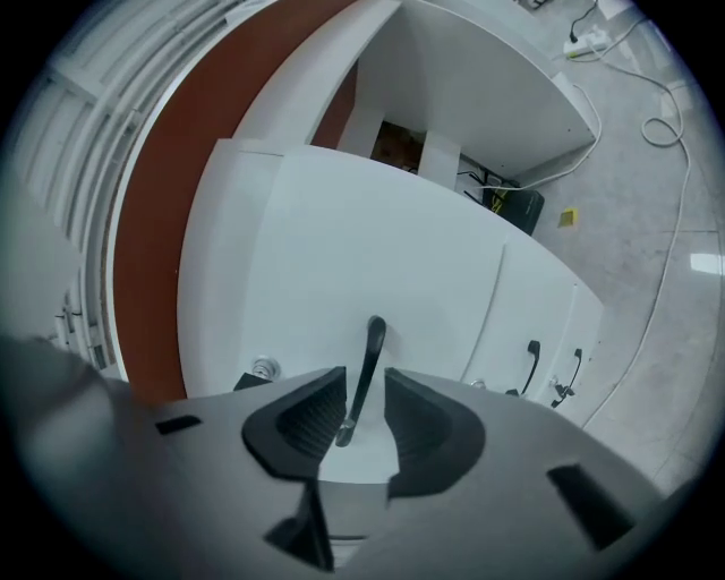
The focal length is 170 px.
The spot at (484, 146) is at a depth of 42.5 cm.
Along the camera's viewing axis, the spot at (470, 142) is 43.2 cm out.
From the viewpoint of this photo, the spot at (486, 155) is 45.9 cm away.
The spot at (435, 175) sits 49.1 cm from the camera.
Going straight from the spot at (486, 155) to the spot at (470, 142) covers 8.8 cm.
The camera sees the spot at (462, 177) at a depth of 54.9 cm.
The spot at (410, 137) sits 54.4 cm from the camera.
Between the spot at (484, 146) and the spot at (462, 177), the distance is 14.4 cm.
